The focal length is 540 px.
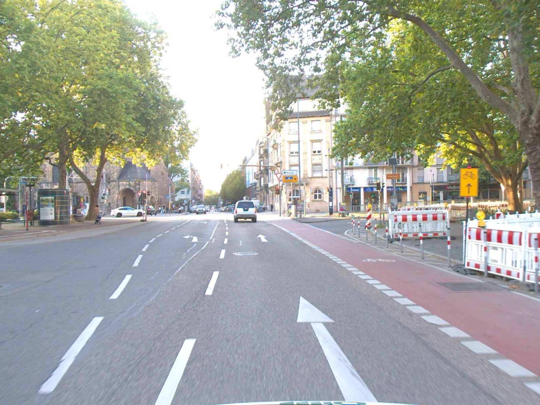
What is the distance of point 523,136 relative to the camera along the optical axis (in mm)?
17346

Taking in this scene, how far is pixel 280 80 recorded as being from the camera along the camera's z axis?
21.5m

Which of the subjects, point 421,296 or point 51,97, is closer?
point 421,296

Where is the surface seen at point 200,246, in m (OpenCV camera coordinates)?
(-2.36, 1.44, 18.76)

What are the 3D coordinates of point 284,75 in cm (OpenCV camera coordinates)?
(56, -480, 2154)

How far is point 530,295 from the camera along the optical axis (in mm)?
8871

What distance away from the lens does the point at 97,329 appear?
21.8ft

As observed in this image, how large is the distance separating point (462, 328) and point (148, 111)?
4172cm

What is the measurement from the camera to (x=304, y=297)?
881 cm

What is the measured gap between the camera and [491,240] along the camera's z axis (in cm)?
1138

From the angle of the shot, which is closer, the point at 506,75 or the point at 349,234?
the point at 506,75

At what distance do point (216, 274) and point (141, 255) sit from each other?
185 inches

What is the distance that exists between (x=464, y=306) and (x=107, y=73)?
3117 cm

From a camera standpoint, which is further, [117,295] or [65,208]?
[65,208]

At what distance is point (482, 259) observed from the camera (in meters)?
11.7

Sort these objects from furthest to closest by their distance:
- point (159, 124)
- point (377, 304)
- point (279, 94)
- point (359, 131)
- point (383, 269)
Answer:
point (159, 124) → point (359, 131) → point (279, 94) → point (383, 269) → point (377, 304)

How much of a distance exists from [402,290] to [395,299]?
934 mm

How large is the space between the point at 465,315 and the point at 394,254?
8.69 metres

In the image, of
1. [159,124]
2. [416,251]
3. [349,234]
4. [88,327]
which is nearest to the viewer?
[88,327]

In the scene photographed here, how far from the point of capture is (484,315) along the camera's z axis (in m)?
7.38

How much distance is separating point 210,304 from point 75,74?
30.3m

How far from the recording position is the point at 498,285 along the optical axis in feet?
32.6

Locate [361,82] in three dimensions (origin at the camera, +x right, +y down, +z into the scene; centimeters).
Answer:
(641, -801, 3797)
